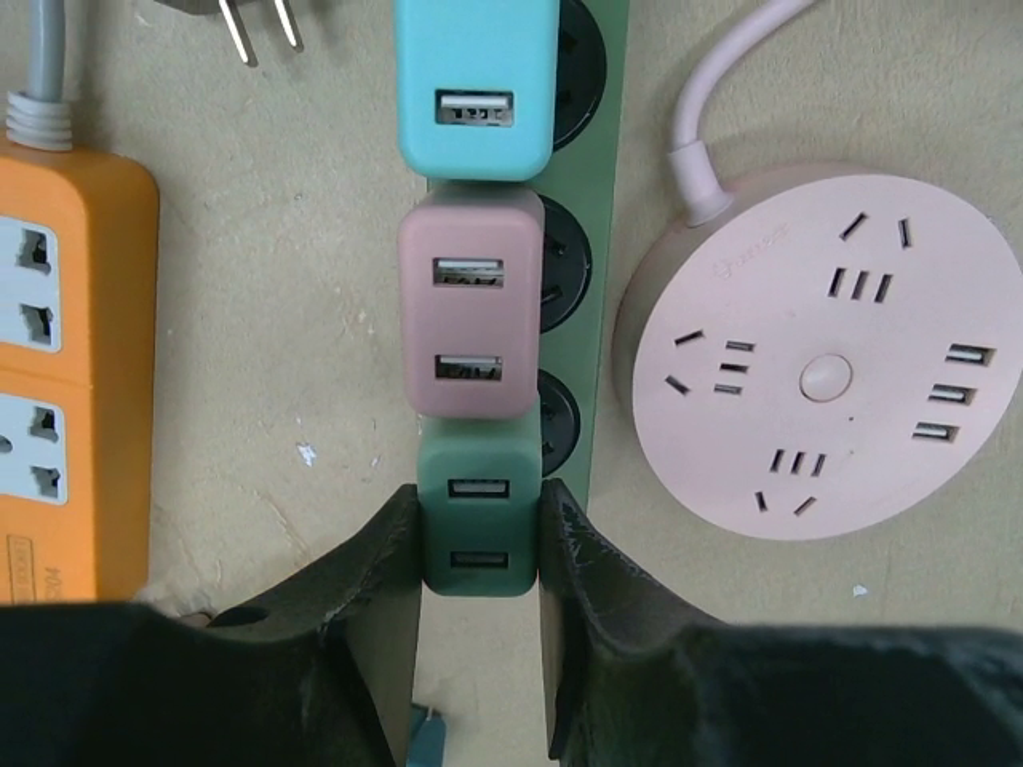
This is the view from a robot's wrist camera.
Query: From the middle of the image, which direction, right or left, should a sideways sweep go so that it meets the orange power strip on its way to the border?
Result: left
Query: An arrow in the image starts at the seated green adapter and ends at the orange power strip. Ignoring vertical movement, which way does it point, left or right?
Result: left
